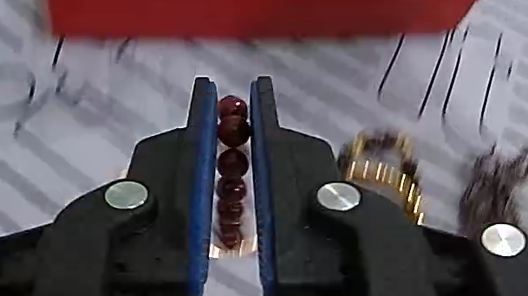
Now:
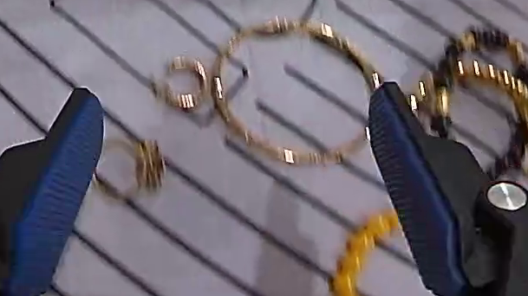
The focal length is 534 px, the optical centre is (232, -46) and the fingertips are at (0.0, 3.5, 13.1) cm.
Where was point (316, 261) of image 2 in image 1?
out of view
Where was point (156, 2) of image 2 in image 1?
[101, 127]
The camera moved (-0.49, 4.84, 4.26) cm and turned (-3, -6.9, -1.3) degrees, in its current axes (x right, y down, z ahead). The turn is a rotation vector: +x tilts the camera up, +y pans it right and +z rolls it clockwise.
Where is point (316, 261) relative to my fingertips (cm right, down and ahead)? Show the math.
In image 1: out of view, so can't triangulate
Depth by eye ≈ 14.6 cm
Right of the camera ≈ 2.6 cm
Down from the camera ≈ 9.7 cm
From the fingertips = (right, down, depth) - fingertips = (2.6, 9.7, 14.6) - (0.0, 3.5, 13.1) = (2.6, 6.2, 1.5) cm
Would the fingertips close on that exact spot? no
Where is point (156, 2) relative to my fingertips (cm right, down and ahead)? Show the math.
In image 1: (101, 127)
Lens distortion: too large to triangulate
Depth by eye ≈ 20.3 cm
Right of the camera = (x - centre x) · depth / focal length = (156 - 232) · 20.3 / 534 = -2.9 cm
Down from the camera = (y - centre y) · depth / focal length = (2 - (-46)) · 20.3 / 534 = 1.8 cm
From the fingertips = (right, down, depth) - fingertips = (-2.9, 1.8, 20.3) - (0.0, 3.5, 13.1) = (-2.9, -1.7, 7.2) cm
Would the fingertips close on that exact spot? no
